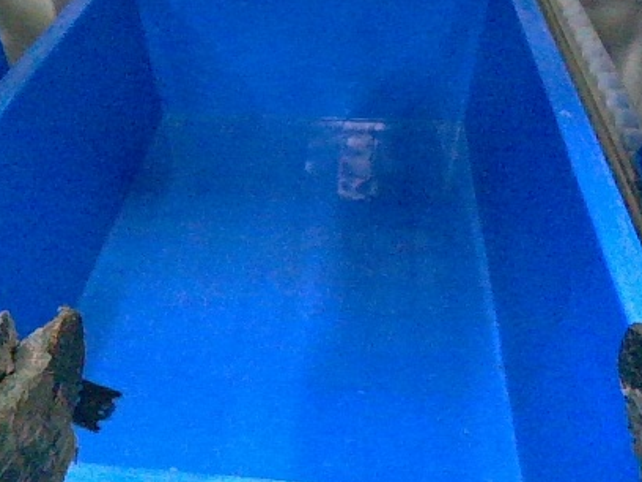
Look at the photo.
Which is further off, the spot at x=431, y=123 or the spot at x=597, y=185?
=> the spot at x=431, y=123
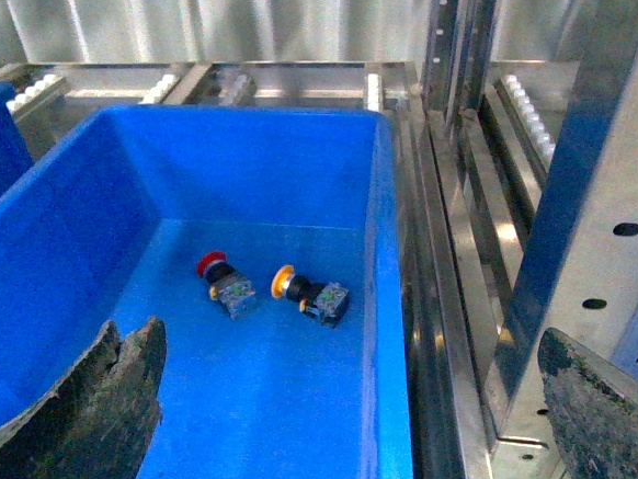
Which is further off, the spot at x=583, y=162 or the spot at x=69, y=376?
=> the spot at x=583, y=162
